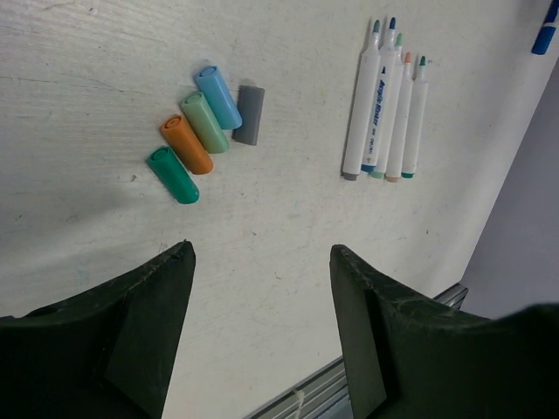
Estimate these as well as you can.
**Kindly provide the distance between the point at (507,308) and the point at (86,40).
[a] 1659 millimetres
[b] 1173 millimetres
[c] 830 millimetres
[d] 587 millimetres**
[c] 830 millimetres

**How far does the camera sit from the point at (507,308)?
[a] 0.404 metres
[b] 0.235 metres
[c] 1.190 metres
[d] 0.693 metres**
[d] 0.693 metres

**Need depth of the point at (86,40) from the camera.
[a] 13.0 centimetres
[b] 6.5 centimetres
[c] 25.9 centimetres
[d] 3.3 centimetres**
[a] 13.0 centimetres

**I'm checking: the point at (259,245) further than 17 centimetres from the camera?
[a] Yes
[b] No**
[a] Yes

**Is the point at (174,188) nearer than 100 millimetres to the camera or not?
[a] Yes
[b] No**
[b] No

